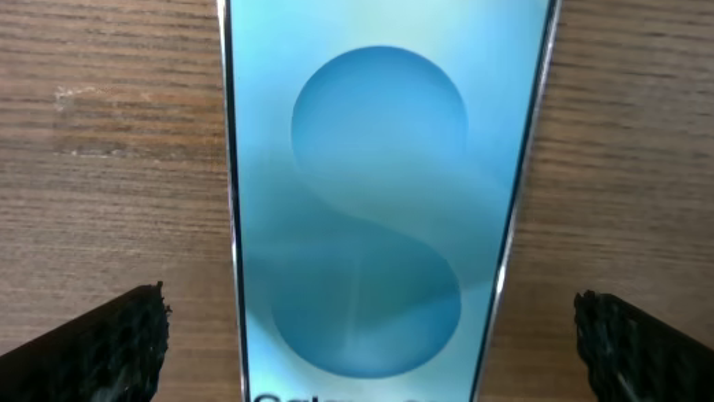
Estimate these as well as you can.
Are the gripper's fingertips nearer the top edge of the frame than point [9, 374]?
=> yes
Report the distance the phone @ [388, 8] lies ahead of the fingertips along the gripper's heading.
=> 2.6 centimeters
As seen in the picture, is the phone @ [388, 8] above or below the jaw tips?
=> above
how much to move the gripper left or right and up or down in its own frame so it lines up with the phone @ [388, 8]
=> 0.2 centimeters to the right, 5.9 centimeters up
